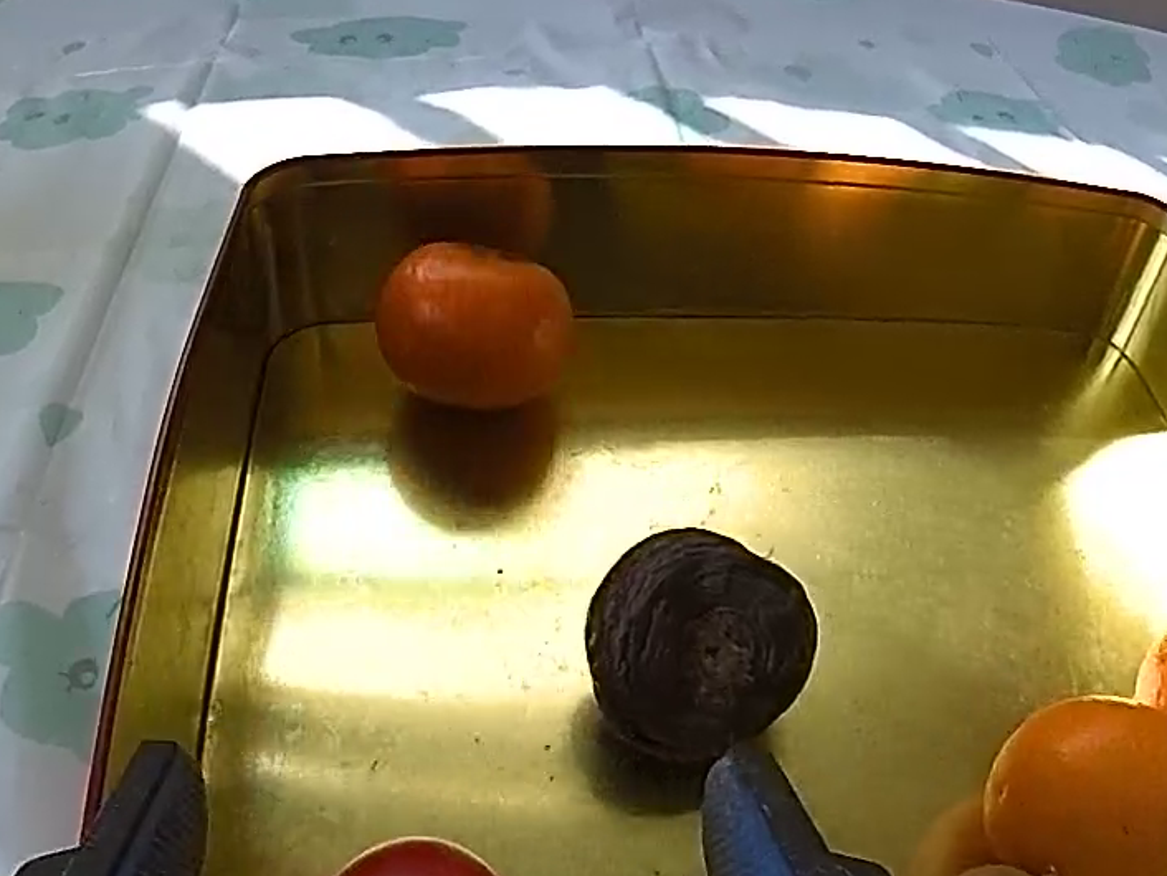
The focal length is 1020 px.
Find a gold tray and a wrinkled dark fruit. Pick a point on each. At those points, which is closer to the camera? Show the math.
Gold tray: pixel (1000, 410), depth ≈ 22.6 cm
Wrinkled dark fruit: pixel (696, 633), depth ≈ 15.9 cm
Compare the depths: 15.9 < 22.6
Closer to the camera: wrinkled dark fruit
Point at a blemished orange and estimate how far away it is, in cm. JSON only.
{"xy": [1101, 805], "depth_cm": 13.0}
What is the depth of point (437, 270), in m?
0.208
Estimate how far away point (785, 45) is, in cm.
36.8
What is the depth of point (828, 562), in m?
0.198
